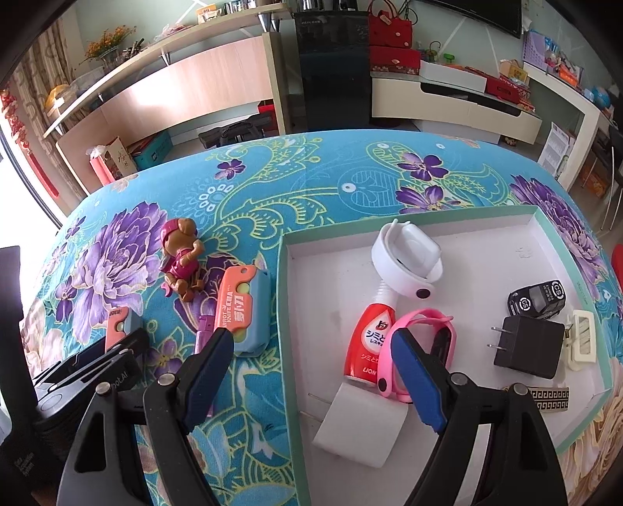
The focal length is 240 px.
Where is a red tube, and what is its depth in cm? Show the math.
Position in the image: (377, 318)
Opposite edges: (355, 327), (385, 336)
Size in the image = √((385 - 355)² + (336 - 327)²) = 31 px
Physical size ≈ 2.0 cm
Distance from the camera = focal length · physical size / size in the image = 240 · 2.0 / 31 = 15.5 cm
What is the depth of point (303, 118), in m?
1.179
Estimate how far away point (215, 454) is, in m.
0.119
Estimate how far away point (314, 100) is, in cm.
94.6
